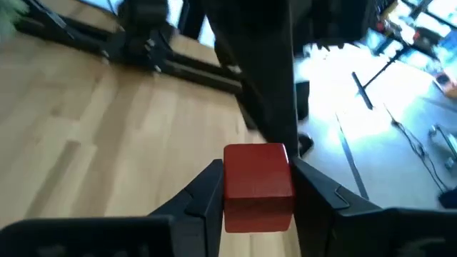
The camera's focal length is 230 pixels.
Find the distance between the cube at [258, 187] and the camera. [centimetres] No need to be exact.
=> Estimated at 9 cm.
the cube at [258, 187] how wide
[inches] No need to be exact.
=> Looks like 1 in.
